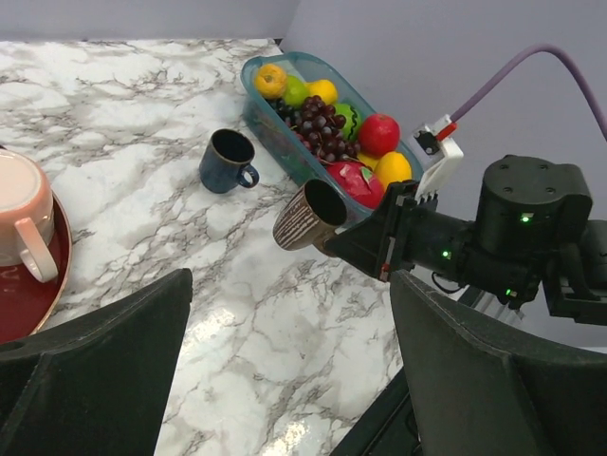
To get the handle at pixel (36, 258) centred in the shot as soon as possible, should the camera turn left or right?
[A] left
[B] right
A
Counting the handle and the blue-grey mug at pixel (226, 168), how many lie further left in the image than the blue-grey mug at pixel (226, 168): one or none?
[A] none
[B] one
B
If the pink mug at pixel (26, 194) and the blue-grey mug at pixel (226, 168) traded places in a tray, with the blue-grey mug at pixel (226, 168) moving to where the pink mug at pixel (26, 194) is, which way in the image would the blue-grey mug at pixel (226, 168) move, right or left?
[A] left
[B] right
A
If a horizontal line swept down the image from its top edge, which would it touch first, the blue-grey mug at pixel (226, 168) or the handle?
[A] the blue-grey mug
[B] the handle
A
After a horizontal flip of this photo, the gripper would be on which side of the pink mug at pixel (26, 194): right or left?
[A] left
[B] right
A
